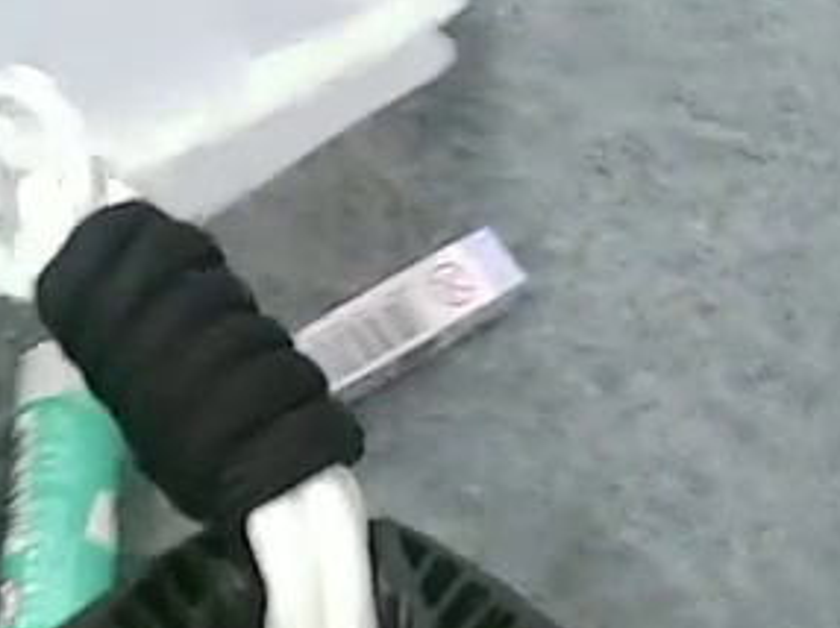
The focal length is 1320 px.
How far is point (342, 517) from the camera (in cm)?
12.8
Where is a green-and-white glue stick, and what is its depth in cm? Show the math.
Location: (69, 444)
Edge pixels: (9, 506), (114, 515)
Span in the image = √((114 − 9)² + (515 − 506)²) = 105 px
Actual span ≈ 2.0 cm
Depth = focal length × actual span ÷ span in the image = 1320 × 2.0 ÷ 105 = 25.1 cm
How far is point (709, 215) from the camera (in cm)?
31.2
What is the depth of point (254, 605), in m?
0.124
